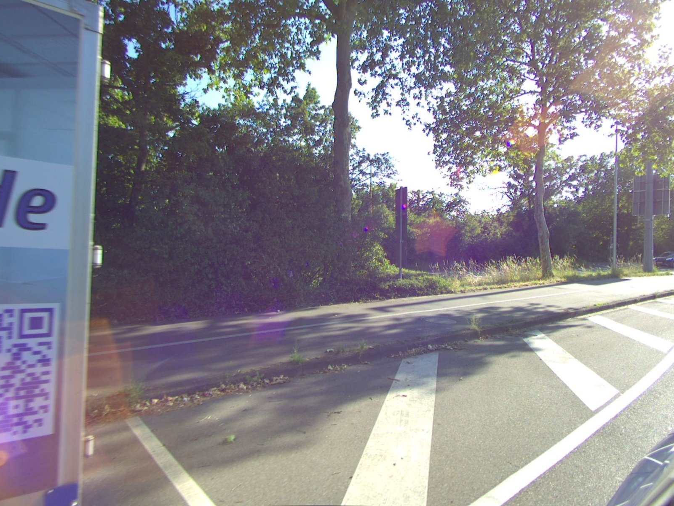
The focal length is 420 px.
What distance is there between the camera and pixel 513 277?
1746cm

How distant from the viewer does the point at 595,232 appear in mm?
52317

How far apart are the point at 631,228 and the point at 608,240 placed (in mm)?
2861

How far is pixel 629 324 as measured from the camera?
30.0 feet

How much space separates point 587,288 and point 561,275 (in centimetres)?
393

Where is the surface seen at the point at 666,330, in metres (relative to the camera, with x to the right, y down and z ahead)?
(6.41, 1.44, 8.44)

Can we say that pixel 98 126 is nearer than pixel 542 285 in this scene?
Yes

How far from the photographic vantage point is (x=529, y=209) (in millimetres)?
40096

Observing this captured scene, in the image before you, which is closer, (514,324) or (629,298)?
(514,324)

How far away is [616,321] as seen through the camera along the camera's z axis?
372 inches

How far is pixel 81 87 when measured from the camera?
1.78 m

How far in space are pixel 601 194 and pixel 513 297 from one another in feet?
172

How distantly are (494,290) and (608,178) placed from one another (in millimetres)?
49000

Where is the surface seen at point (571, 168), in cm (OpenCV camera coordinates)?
(2278, -797, 4157)

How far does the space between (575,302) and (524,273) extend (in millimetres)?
6467

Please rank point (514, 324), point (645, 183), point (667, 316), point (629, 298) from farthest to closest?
point (645, 183) > point (629, 298) > point (667, 316) > point (514, 324)

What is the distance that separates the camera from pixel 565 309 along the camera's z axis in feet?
33.9

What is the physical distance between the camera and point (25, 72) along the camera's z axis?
1.67 metres

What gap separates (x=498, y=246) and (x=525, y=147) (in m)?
22.7

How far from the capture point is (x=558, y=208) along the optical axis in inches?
1572

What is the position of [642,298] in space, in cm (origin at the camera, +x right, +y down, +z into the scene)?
(985, 141, 1394)

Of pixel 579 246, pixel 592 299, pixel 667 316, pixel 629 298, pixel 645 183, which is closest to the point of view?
pixel 667 316

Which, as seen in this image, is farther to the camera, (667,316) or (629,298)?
(629,298)
